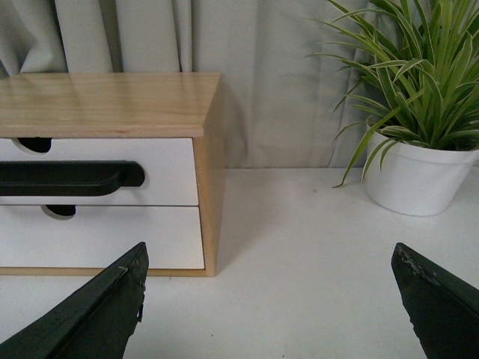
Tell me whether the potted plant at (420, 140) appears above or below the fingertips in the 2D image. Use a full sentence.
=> The potted plant at (420, 140) appears above the fingertips in the 2D image.
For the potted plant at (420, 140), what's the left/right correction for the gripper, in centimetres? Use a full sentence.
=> The left/right displacement of the potted plant at (420, 140) relative to the tool tip is 26.0 centimetres right.
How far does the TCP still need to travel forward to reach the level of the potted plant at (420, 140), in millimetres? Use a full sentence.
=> Looking down the gripper's axis, the fingertips are behind the potted plant at (420, 140) by 340 millimetres.
